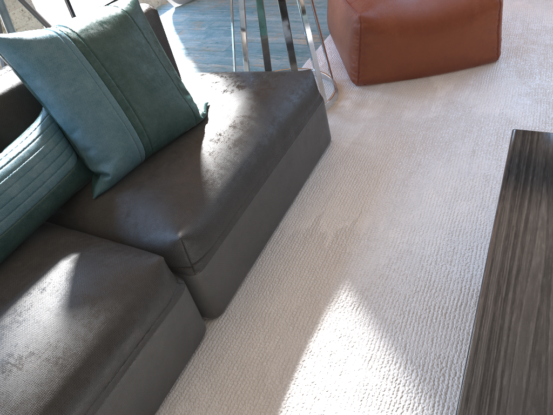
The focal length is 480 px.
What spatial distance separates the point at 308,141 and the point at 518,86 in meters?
1.11

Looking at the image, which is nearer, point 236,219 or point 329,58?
point 236,219

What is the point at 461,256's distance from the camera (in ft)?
5.00

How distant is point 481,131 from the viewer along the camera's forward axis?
202 centimetres

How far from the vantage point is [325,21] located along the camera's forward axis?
10.5ft

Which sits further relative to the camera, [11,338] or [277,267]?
[277,267]

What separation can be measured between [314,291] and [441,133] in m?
0.99

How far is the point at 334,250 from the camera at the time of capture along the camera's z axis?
1628 mm

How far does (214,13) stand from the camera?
3.66 m

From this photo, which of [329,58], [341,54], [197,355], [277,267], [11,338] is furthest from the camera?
[329,58]

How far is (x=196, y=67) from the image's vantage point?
296cm

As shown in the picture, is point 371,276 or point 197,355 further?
point 371,276

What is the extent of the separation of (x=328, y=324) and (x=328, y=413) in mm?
267

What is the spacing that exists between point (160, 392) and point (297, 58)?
6.98 ft

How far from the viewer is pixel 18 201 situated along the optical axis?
1263mm

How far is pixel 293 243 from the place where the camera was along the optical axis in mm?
1687

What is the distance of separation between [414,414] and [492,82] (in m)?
1.72

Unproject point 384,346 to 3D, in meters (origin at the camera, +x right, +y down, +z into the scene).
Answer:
(0.30, 0.39, 1.33)

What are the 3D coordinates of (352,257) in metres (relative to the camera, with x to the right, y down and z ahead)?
(0.25, 0.17, 1.59)

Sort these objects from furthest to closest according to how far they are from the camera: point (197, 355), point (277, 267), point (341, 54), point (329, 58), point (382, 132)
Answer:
point (329, 58)
point (341, 54)
point (382, 132)
point (277, 267)
point (197, 355)

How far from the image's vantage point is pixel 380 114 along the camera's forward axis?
7.36 ft

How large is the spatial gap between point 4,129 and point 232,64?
1734 mm

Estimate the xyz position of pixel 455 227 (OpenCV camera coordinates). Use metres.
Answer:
(0.61, 0.07, 1.62)
